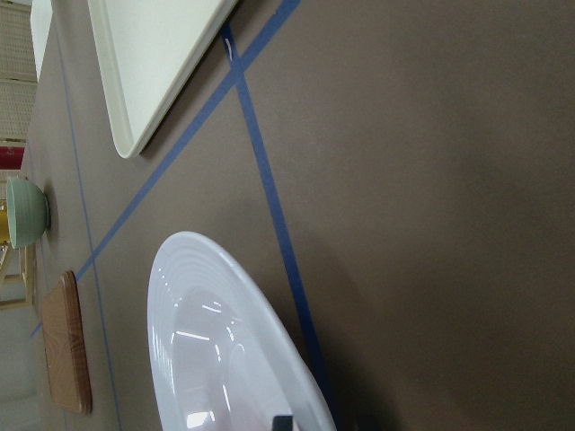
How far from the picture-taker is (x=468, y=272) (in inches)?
5.57

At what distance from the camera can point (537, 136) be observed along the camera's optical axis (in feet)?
0.400

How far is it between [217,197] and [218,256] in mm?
90

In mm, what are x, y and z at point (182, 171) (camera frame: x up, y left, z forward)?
(32, 80, 314)

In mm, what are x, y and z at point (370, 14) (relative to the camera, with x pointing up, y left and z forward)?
(80, -33, 166)

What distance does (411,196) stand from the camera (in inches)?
6.20

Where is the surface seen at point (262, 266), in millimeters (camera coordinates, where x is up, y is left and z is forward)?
(-30, 15, 238)

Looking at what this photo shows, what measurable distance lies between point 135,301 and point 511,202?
38.1cm

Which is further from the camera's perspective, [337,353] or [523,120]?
[337,353]

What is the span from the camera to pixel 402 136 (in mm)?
159

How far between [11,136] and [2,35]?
0.595m

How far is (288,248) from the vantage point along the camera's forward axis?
0.218m

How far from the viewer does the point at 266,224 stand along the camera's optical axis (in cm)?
23.3

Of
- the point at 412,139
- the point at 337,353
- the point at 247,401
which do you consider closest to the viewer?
the point at 412,139

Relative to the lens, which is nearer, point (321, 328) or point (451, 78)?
point (451, 78)

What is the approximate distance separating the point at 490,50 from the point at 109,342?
520 millimetres

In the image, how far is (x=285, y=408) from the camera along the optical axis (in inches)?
7.57

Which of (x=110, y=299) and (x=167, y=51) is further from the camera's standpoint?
(x=110, y=299)

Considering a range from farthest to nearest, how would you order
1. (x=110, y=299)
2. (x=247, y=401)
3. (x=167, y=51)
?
(x=110, y=299) → (x=167, y=51) → (x=247, y=401)

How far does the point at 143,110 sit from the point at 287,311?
0.771 feet

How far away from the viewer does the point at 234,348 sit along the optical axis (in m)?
0.234

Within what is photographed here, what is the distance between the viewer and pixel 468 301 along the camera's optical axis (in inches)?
5.60

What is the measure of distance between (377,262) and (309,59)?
3.93 inches
